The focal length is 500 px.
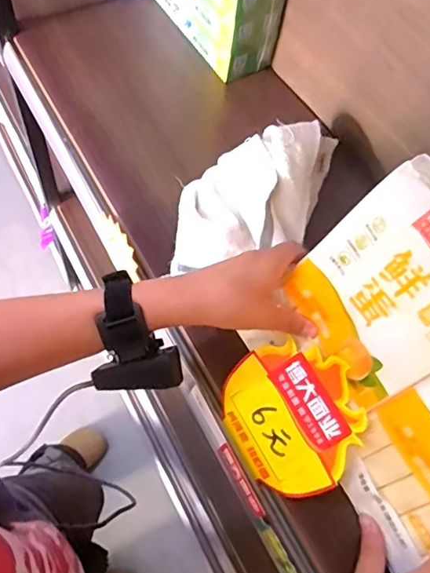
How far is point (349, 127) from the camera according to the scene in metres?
0.629

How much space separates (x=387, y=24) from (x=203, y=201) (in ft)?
0.879

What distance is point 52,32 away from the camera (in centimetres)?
67.4

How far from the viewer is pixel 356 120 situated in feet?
2.023

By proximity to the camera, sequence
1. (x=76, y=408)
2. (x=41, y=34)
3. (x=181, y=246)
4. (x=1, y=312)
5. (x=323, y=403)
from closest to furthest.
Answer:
(x=1, y=312) → (x=323, y=403) → (x=181, y=246) → (x=41, y=34) → (x=76, y=408)

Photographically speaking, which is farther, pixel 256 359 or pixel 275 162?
pixel 275 162

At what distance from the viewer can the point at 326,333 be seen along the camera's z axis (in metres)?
0.445

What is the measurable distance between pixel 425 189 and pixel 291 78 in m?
0.362

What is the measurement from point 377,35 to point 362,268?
0.962 ft

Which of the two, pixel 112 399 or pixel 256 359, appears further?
pixel 112 399

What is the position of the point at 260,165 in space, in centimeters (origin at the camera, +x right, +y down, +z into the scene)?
(4.9, -13.2, 53.8)

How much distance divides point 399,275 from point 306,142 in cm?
23.4

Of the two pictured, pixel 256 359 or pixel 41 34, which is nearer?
pixel 256 359

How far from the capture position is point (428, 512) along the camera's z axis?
0.409 metres

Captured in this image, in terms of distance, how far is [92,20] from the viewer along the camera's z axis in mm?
683

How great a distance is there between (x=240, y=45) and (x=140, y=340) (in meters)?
0.422

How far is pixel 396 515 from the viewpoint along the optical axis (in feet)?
1.410

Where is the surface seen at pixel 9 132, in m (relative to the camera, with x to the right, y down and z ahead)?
(-0.657, -0.490, 1.521)

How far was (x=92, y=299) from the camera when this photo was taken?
0.390 m

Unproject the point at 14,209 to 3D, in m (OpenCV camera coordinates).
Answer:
(-0.731, -0.282, 1.773)

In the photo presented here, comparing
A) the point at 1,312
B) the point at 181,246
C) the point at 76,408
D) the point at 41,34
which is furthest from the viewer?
the point at 76,408

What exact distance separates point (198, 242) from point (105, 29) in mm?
393

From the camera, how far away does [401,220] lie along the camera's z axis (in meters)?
0.368
